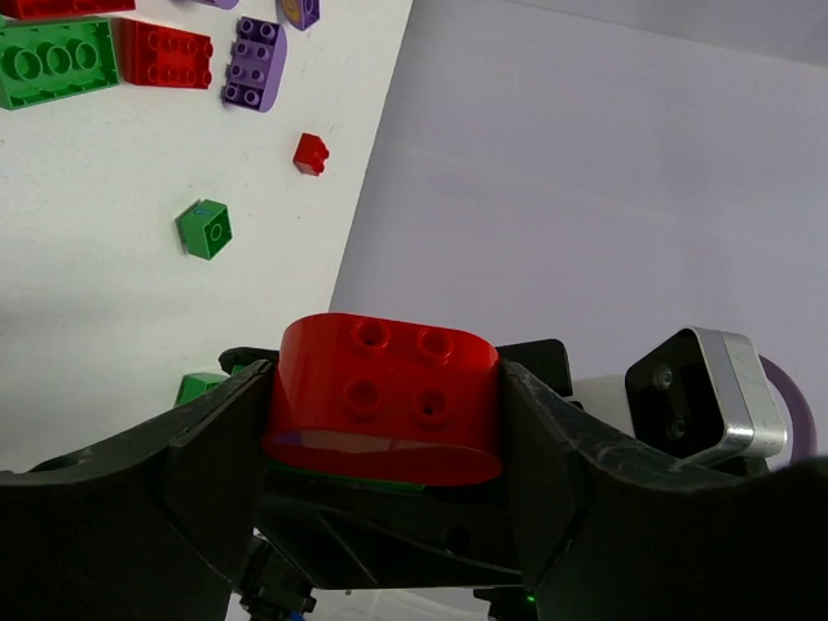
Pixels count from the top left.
Is the x-value of the green lego located at (205,232) larger than that of the rounded red lego located at (383,400) in the image? No
Suppose a depth sensor's output is colored so far things are bright and near things are dark. Which of the green lego located at (205,232) or the rounded red lego located at (383,400) shows up darker? The rounded red lego
Of the rounded red lego located at (383,400) and the green lego located at (205,232), how many sit further right in the photo than the green lego located at (205,232): none or one? One
If you ran a tape measure from the lens to each object, which of the green lego located at (205,232) or the rounded red lego located at (383,400) would give the larger reading? The green lego
Rejecting the object shown higher in the frame, which of the green lego located at (205,232) or the rounded red lego located at (383,400) would be chosen? The rounded red lego
